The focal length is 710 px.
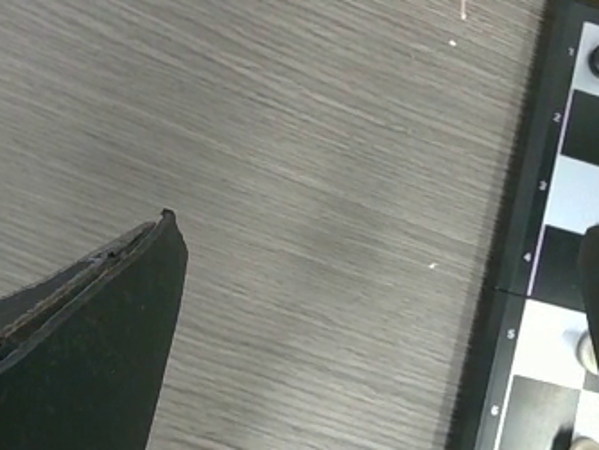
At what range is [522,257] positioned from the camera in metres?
0.291

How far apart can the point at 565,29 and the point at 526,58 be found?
22 millimetres

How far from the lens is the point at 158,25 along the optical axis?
300mm

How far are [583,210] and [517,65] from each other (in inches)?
2.88

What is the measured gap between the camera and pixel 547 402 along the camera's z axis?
0.288m

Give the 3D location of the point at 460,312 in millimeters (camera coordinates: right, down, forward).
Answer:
(69, 38, 303)

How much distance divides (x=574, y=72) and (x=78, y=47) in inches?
8.35

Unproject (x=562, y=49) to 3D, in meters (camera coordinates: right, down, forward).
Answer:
(0.117, -0.078, 0.296)

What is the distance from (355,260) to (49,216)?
0.123 metres

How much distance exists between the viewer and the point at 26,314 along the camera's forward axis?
3.92 inches

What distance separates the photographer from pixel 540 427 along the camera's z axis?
28.7cm

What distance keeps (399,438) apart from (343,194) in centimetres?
10.4

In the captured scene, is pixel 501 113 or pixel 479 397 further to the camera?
pixel 501 113

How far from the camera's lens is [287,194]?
0.300 m

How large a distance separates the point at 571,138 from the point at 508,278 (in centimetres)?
6.8

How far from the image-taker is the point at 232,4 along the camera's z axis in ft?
0.992

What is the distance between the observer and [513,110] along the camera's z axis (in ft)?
1.012

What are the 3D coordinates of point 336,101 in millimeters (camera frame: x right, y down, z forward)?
(16, -54, 303)

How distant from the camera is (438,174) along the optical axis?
1.001ft
